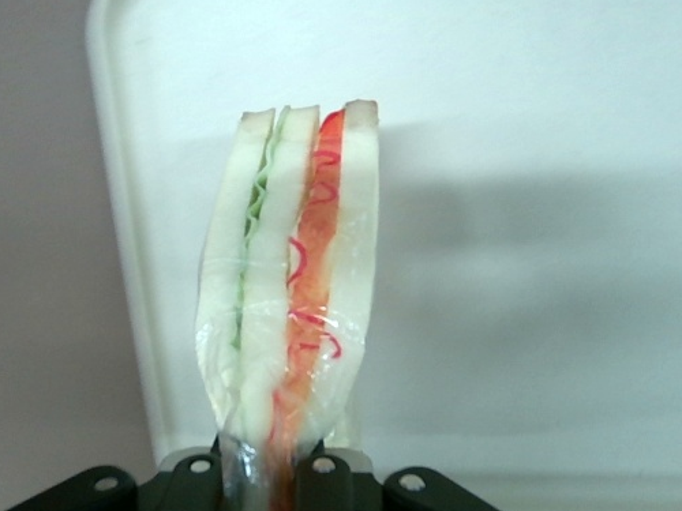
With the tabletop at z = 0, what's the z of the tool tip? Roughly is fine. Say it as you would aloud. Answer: ninety-three millimetres
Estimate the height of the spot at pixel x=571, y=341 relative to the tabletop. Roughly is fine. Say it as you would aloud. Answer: zero millimetres
